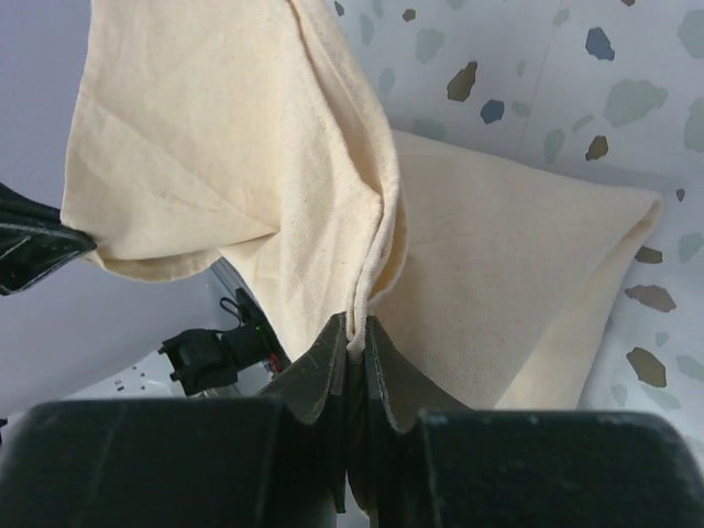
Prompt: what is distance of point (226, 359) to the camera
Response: ~24.2 inches

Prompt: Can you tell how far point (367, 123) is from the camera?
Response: ~5.5 inches

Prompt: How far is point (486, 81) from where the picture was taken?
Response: ~8.9 inches

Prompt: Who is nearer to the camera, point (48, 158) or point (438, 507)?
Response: Point (438, 507)

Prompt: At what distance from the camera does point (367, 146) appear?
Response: ~5.6 inches

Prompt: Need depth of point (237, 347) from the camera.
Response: ~25.2 inches

